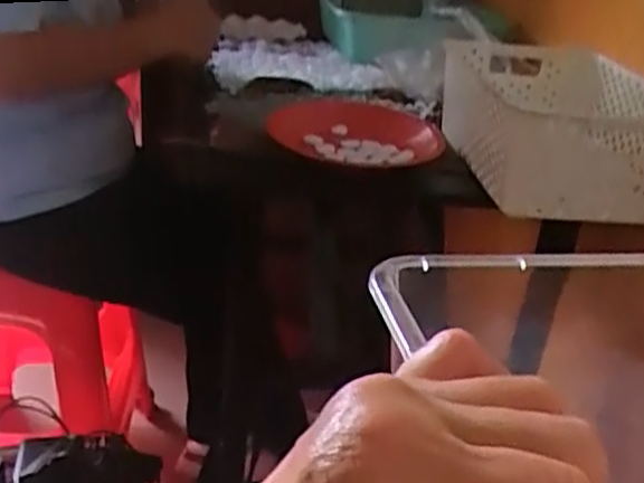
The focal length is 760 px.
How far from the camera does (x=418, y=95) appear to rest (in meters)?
1.070

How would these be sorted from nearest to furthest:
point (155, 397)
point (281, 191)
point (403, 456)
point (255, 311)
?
1. point (403, 456)
2. point (281, 191)
3. point (255, 311)
4. point (155, 397)

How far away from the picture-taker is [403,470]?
16.1 centimetres

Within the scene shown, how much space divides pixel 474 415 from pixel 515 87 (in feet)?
2.946

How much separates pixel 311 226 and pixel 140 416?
0.715 metres

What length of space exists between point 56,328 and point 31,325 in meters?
0.035

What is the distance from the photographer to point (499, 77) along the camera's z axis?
3.415ft

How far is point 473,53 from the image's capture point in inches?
38.96

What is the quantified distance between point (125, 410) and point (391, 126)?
0.888 m

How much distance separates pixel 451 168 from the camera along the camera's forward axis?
88.6 cm

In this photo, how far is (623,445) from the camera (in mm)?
885

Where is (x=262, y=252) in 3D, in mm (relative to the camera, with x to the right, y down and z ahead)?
(-89, 16, 1138)

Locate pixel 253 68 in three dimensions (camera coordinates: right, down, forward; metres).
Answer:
(-0.122, -0.307, 1.359)

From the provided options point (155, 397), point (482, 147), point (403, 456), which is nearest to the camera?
point (403, 456)

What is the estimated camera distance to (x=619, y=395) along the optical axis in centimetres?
87.5

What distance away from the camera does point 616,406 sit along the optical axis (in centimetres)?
88.2

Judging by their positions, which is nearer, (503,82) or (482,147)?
(482,147)

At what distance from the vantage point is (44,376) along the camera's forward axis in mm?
1527

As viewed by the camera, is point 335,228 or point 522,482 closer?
point 522,482

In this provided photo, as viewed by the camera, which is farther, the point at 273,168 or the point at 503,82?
the point at 503,82

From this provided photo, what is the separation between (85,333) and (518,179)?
740 mm

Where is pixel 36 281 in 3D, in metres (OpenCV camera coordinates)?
(-0.391, 0.054, 1.045)

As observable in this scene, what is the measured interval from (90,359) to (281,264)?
35.8cm
